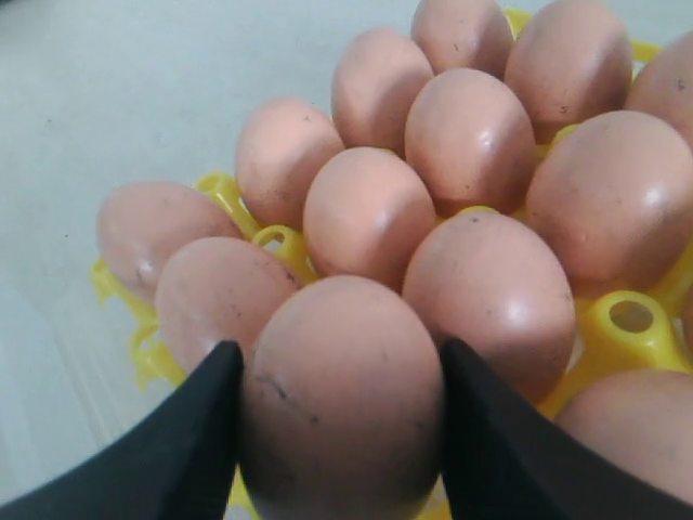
Which is at a greater distance from the camera, the spot at pixel (x=20, y=114) or the spot at pixel (x=483, y=467)?
the spot at pixel (x=20, y=114)
Need depth of the spot at pixel (x=505, y=108) from the camera.
165 mm
Is the spot at pixel (x=576, y=101) or is the spot at pixel (x=34, y=232) the farther one from the camera?
the spot at pixel (x=34, y=232)
does the spot at pixel (x=614, y=77) sit further than 300 mm away from the lens
Return a boolean.
false
depth of the spot at pixel (x=650, y=41)
284 mm
